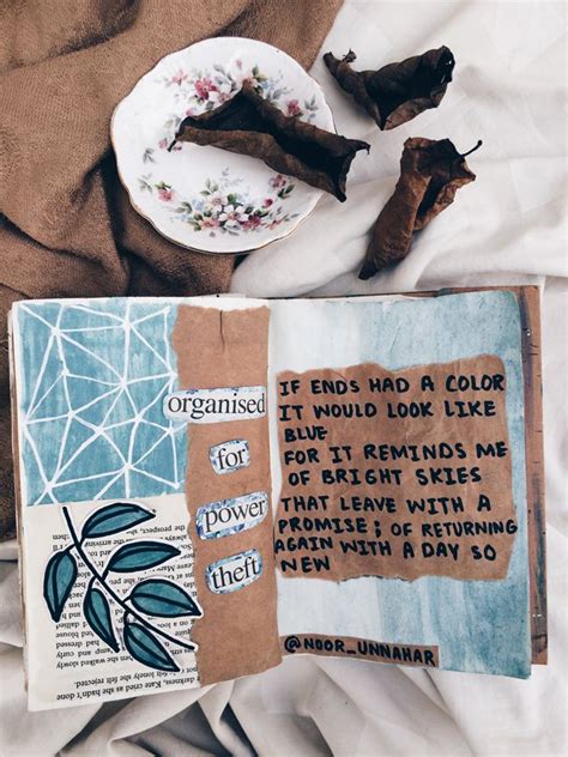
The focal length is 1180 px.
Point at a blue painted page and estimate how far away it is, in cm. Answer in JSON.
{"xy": [397, 600], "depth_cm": 68.3}
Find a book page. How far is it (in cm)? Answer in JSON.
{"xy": [142, 495], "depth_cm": 65.6}
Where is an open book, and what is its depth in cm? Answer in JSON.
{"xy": [277, 485], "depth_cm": 68.1}
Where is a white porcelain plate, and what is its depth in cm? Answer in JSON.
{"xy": [212, 174], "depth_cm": 72.8}
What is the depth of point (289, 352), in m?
0.682
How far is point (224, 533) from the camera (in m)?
0.665
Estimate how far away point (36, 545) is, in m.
0.648
